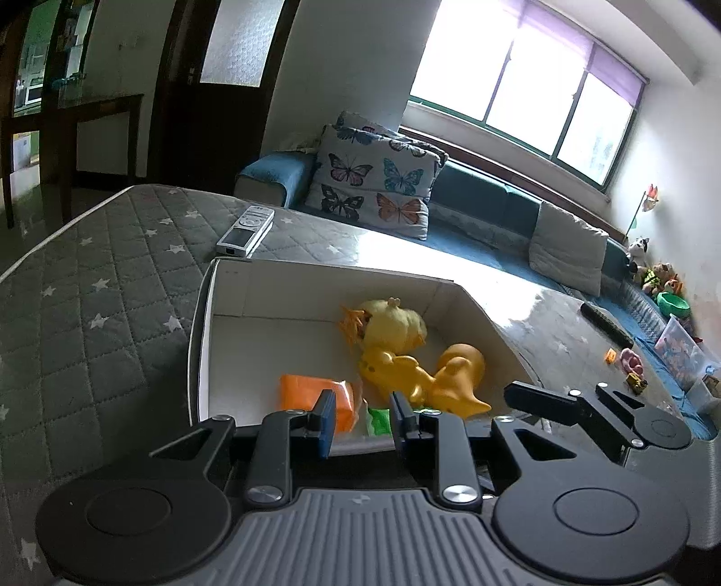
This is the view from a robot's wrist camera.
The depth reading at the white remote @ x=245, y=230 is 459 mm.
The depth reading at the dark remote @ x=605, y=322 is 615 mm.
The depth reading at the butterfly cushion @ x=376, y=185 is 1532 mm.
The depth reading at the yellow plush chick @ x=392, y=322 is 316 mm.
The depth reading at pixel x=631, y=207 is 2021 mm.
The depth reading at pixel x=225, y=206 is 544 mm.
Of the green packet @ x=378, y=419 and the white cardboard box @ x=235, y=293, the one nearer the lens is the green packet.
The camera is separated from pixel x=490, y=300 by 539 mm.
